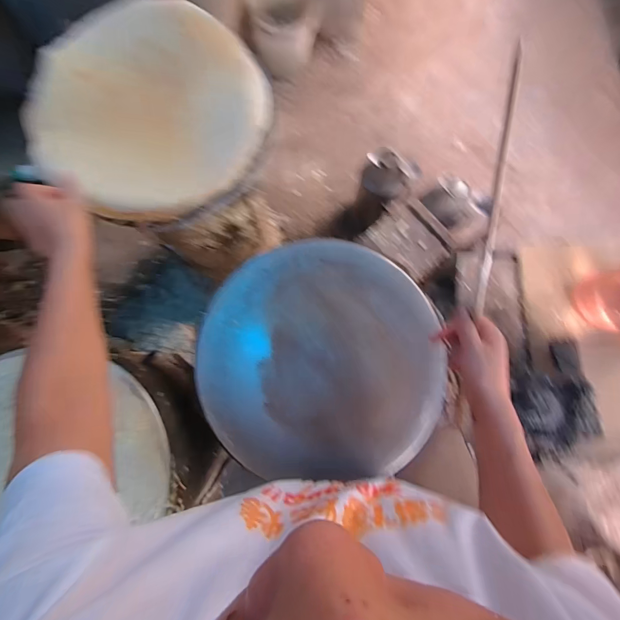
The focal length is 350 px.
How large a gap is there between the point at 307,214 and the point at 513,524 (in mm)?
1248

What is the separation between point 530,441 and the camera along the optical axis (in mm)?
605

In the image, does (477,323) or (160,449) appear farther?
(160,449)

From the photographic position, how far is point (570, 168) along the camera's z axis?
4.544 feet

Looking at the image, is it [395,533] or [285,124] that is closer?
[395,533]

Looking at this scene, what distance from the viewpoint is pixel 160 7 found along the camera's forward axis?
0.534 meters

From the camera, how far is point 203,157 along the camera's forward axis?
558 millimetres

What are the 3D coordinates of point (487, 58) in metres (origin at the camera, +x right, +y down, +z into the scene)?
(0.850, -1.203, 1.673)

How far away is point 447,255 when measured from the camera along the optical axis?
0.988 metres

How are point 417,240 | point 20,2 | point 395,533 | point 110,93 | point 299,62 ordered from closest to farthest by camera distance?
point 395,533, point 110,93, point 417,240, point 20,2, point 299,62

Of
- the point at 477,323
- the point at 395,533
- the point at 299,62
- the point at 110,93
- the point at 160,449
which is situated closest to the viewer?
the point at 395,533

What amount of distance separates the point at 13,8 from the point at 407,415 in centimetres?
177.3

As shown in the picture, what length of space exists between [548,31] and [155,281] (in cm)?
201.3

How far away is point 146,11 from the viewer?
0.536m

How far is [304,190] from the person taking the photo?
145.7cm

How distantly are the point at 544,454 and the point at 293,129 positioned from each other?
1470mm

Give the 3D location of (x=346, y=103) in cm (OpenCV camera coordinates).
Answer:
(16.0, -90.7, 153.7)

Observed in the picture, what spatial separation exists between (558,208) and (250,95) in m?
1.413

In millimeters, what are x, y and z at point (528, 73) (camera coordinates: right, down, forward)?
(1016, -1099, 1626)

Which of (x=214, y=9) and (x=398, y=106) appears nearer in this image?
(x=214, y=9)

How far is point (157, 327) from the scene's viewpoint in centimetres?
131.2

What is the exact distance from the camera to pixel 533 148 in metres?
1.438

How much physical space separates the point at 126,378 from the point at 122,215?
24.2cm
